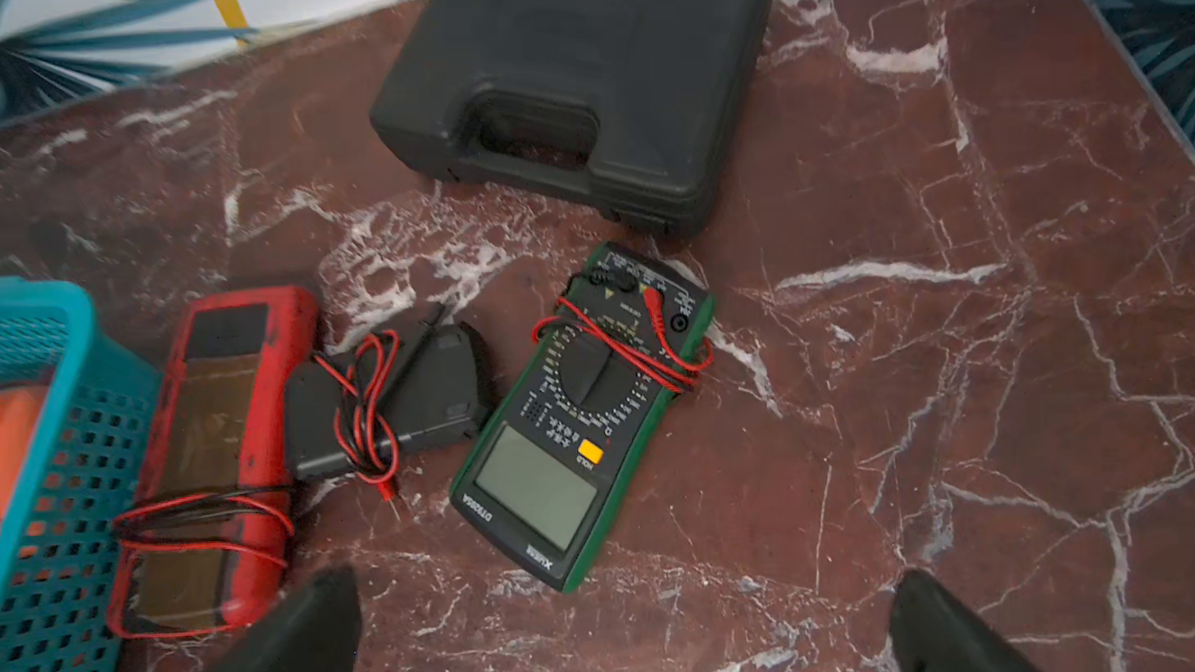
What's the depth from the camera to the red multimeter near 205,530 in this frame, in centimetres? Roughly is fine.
31 cm.
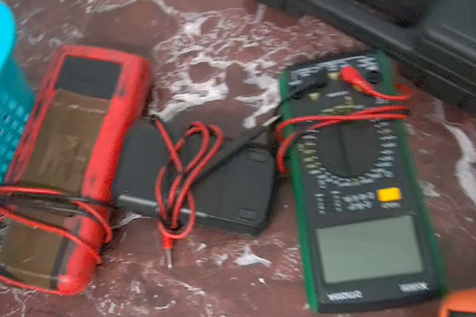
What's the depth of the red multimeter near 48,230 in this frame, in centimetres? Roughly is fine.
29 cm.
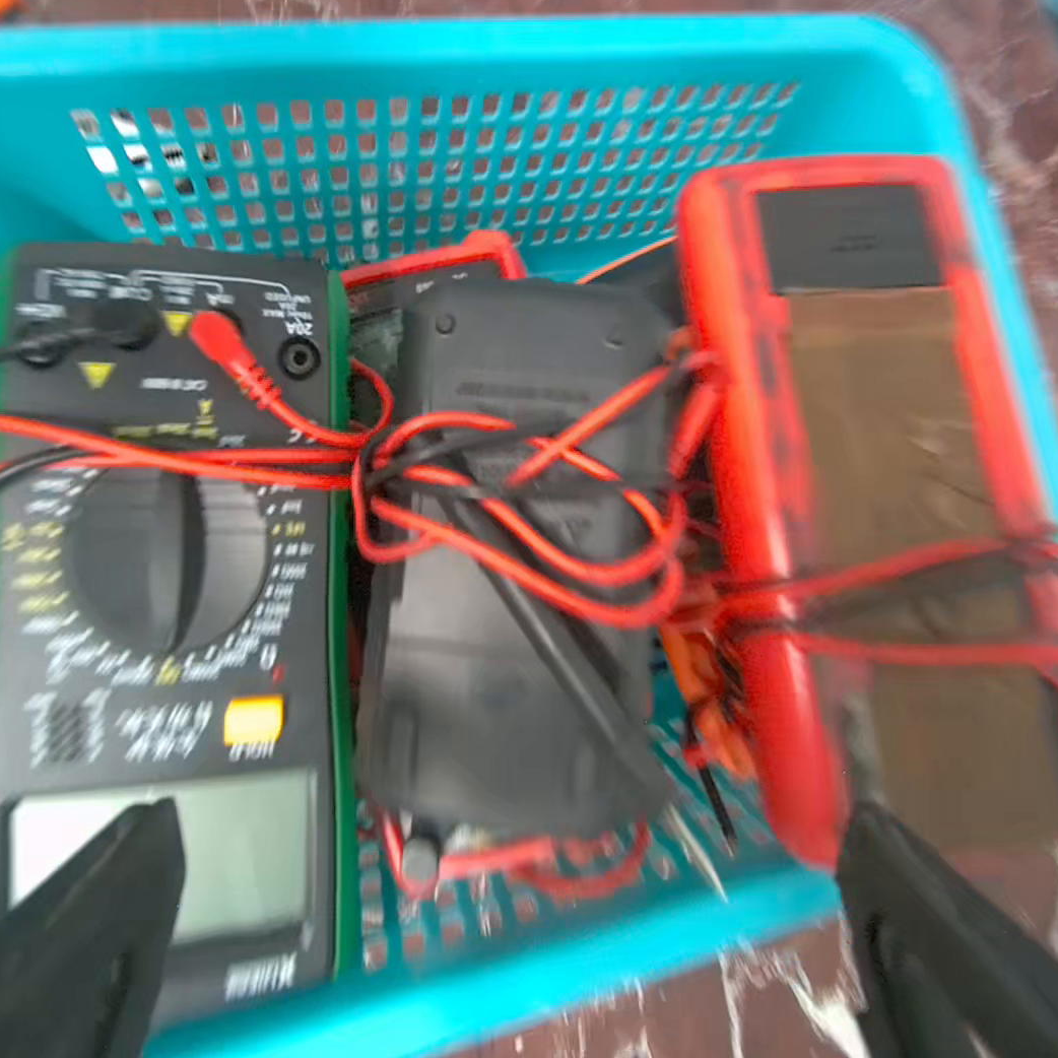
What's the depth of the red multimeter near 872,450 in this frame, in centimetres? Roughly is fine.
19 cm.
